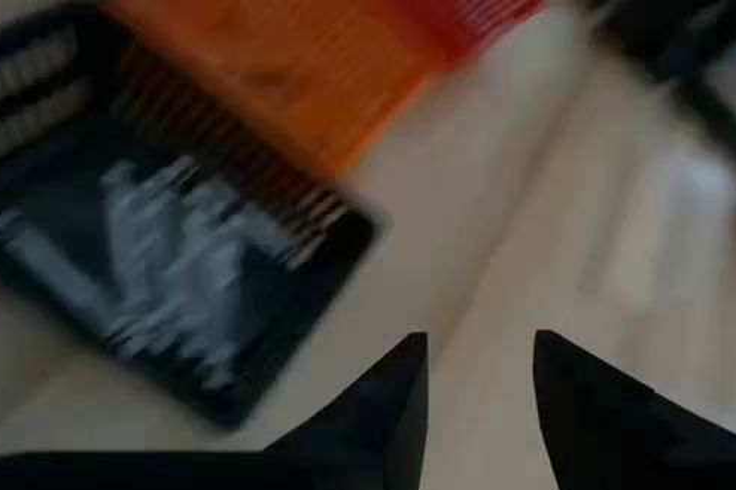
sideways and up-down TCP shift to the black tray located at (137, 216): left by 14 cm, up by 0 cm
fingertips to the black tray located at (137, 216) along approach axis: 11 cm
